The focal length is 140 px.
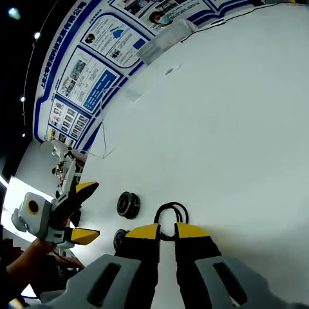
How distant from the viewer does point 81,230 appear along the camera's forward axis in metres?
0.153

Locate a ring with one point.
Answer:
[170,211]

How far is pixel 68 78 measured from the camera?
1893 mm

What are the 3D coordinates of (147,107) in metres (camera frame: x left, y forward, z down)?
(0.021, 0.370, -0.132)

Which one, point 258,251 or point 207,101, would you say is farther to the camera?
point 207,101

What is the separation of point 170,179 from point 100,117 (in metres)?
2.953

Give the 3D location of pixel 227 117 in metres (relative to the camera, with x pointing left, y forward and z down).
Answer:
(-0.089, 0.149, -0.047)

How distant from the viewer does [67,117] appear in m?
2.678

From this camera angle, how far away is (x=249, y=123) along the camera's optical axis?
0.395 ft

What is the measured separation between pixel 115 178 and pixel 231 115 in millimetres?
272

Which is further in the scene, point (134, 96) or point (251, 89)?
point (134, 96)

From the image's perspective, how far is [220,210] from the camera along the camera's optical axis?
10.7cm

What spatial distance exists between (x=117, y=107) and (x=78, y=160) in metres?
1.647

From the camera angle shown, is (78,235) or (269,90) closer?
(269,90)

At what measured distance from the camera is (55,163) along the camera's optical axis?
11.585 ft

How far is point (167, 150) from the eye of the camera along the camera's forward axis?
20.9 centimetres

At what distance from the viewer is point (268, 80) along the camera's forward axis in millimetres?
114

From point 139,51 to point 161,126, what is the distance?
3.036ft
